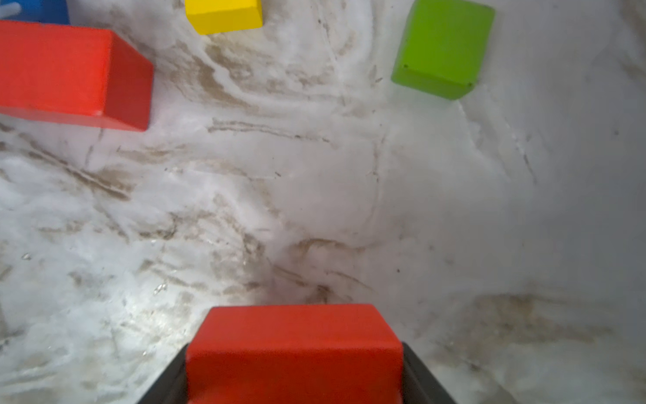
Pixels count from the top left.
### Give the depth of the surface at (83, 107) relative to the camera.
9.5 cm

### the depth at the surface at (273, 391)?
7.7 cm

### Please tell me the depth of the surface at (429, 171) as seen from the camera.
13.0 cm

